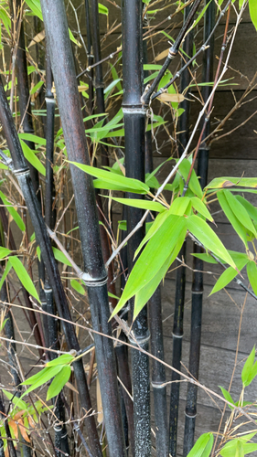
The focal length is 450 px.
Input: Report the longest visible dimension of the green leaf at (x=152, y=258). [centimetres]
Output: Lengthwise, the green leaf at (x=152, y=258) comes in at around 13.0 cm.
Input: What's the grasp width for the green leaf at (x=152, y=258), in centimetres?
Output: To grasp the green leaf at (x=152, y=258), the gripper must open about 2.6 cm.
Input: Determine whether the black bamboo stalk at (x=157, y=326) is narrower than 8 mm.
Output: no
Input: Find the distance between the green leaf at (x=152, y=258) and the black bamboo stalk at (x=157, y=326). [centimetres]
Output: The distance of the green leaf at (x=152, y=258) from the black bamboo stalk at (x=157, y=326) is about 31.2 cm.
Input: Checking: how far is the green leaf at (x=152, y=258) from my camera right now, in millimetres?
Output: From the lens, the green leaf at (x=152, y=258) is about 484 mm away.
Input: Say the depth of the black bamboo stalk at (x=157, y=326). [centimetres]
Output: In this image, the depth of the black bamboo stalk at (x=157, y=326) is roughly 76.4 cm.
